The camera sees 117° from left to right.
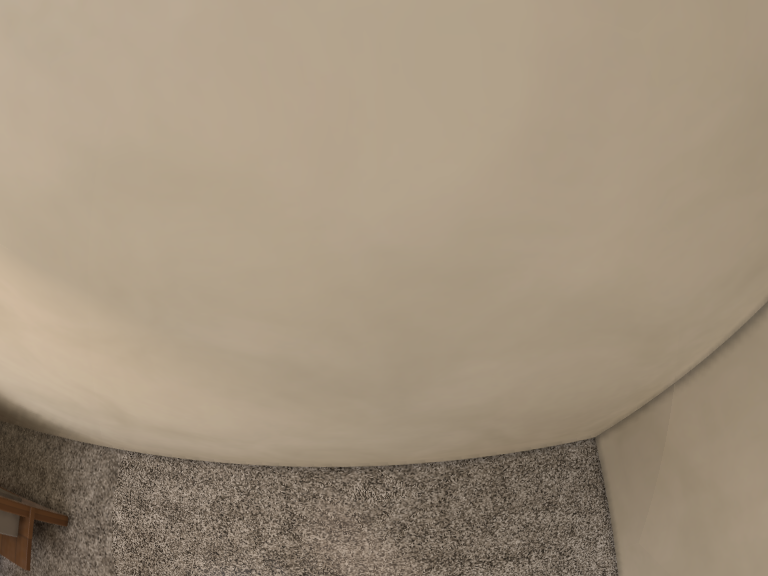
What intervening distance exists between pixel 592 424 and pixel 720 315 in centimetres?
74.3

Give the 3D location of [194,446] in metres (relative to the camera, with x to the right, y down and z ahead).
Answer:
(-0.693, 0.580, 1.176)

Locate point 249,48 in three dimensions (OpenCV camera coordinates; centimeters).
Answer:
(-9.5, -16.9, 21.7)

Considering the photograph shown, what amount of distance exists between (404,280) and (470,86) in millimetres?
240

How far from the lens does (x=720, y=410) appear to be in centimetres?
70.0

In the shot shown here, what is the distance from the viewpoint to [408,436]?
3.374 feet

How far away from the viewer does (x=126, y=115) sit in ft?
0.790

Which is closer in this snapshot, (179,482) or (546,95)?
(546,95)

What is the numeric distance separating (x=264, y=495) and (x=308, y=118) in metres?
1.516

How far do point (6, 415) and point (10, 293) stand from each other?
1799 mm

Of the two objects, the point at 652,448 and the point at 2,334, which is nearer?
the point at 2,334

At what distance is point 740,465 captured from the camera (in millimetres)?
585

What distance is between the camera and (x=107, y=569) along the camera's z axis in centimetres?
104.6

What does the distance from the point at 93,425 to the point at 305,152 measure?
4.750ft

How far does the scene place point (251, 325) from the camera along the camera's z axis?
1.663ft

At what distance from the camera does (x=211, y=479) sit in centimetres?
136.7

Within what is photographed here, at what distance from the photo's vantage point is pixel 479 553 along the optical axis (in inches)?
46.11

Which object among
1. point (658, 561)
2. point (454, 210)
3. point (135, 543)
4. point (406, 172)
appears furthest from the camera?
point (135, 543)

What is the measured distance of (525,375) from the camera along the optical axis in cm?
70.5

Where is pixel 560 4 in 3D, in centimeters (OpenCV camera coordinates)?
(12.4, -19.9, 19.2)

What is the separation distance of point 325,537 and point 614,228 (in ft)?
4.717

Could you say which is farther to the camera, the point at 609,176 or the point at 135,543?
the point at 135,543

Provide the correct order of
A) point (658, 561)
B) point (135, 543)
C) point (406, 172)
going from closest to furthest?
point (406, 172)
point (658, 561)
point (135, 543)
